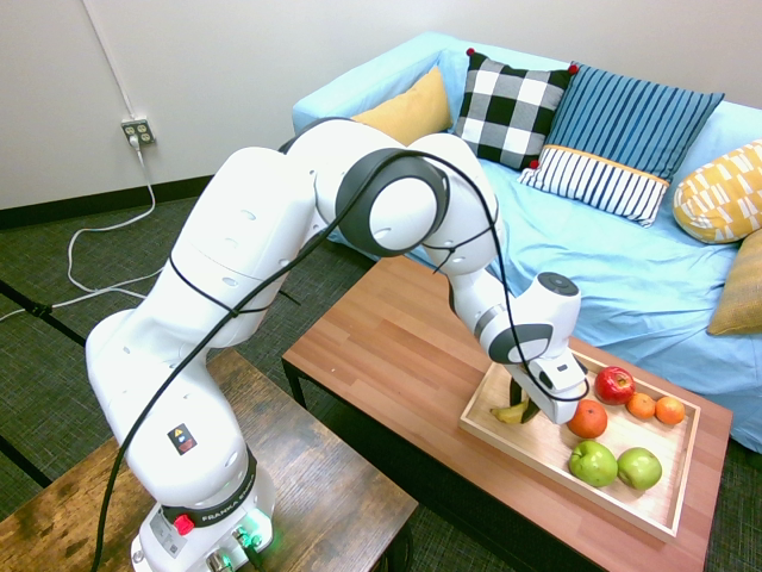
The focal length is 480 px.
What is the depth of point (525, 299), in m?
0.747
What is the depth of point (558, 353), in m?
0.803
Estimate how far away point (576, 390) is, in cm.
80.9
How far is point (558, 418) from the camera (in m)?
0.817
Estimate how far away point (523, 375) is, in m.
0.896
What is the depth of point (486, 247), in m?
0.572
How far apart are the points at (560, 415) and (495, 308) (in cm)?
22.9
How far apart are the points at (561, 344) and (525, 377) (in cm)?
12.0
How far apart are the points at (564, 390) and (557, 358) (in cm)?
5.4
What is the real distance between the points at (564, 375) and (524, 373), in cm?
10.3
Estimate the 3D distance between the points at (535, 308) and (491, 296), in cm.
7.4
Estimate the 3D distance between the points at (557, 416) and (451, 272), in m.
0.379
